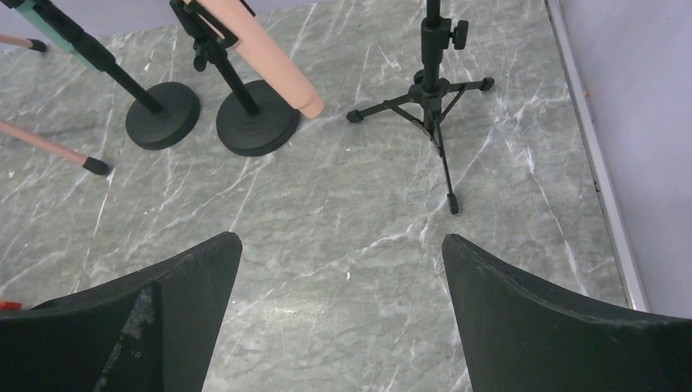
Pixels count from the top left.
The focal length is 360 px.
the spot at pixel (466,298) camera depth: 117 millimeters
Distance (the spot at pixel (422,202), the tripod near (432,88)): 124 millimeters
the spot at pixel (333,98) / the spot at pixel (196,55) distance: 185 millimeters
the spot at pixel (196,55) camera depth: 336 millimeters
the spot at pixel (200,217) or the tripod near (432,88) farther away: The spot at pixel (200,217)
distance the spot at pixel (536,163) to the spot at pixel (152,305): 399 millimeters
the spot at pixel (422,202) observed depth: 394 millimeters
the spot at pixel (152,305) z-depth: 85 millimeters
